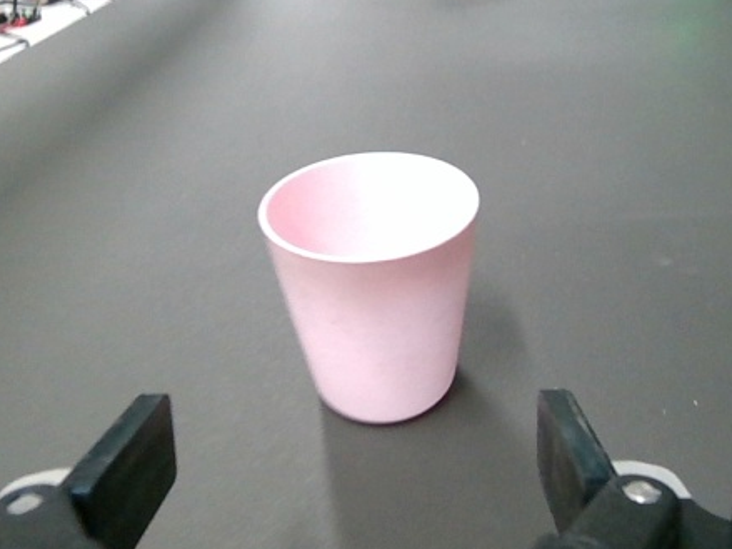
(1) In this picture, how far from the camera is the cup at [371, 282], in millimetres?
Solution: The depth is 197 millimetres.
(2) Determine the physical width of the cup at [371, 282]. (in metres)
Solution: That'd be about 0.067 metres.
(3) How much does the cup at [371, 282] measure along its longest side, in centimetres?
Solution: That's around 10.0 centimetres.
